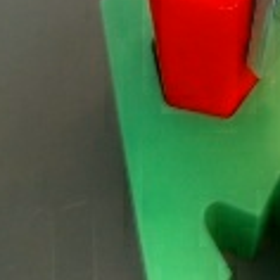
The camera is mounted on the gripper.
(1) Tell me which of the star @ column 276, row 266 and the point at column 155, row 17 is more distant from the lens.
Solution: star @ column 276, row 266
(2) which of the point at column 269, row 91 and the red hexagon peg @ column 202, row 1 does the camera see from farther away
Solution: point at column 269, row 91
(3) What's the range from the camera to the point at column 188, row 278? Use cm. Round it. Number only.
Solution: 13
